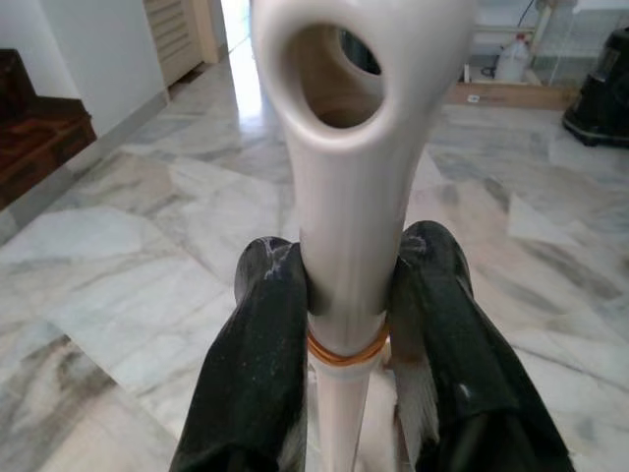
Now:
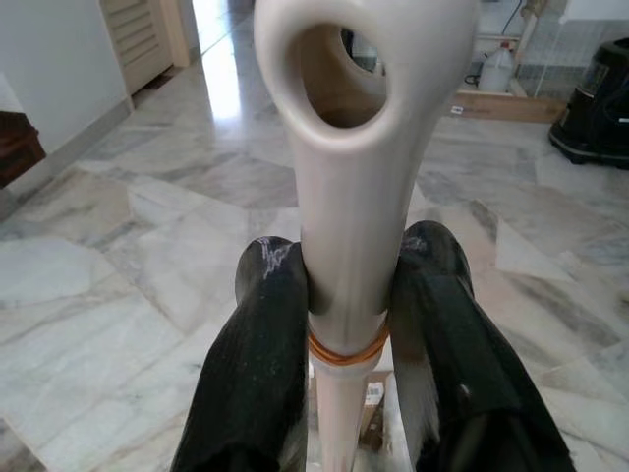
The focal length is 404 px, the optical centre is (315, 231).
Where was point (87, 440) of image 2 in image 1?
[149, 364]
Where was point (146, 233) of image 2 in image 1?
[188, 204]
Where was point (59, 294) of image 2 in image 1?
[115, 252]
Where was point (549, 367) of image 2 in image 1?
[555, 315]
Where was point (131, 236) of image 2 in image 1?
[174, 206]
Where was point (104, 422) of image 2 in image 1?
[161, 351]
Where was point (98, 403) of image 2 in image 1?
[155, 337]
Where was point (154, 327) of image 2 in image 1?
[200, 279]
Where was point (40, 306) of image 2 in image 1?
[100, 261]
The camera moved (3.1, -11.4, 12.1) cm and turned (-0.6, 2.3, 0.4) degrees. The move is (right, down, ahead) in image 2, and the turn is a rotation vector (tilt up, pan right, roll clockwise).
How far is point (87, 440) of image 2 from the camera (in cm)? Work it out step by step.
In image 1: (149, 364)
Lens distortion: small
With the camera's turn undone = (149, 364) rotated by (0.6, -2.3, -0.4) degrees = (131, 363)
Shift in y = 363 - 440 = -77 px
Pixels from centre = 363 - 231 = 132 px
Depth = (focal length * move down - pixels from centre * move ahead) / shift = (404 * (-11.4) - 132 * 12.1) / (-77) = (-4605.6 - 1597.2) / (-77) = -6202.8 / (-77) = 80.6 cm
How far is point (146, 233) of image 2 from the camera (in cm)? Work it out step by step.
In image 1: (188, 204)
Lens distortion: small
With the camera's turn undone = (188, 204) rotated by (0.6, -2.3, -0.4) degrees = (170, 200)
Shift in y = 200 - 233 = -33 px
Pixels from centre = 200 - 231 = -31 px
Depth = (focal length * move down - pixels from centre * move ahead) / shift = (404 * (-11.4) - (-31) * 12.1) / (-33) = (-4605.6 - (-375.1)) / (-33) = -4230.5 / (-33) = 128.2 cm
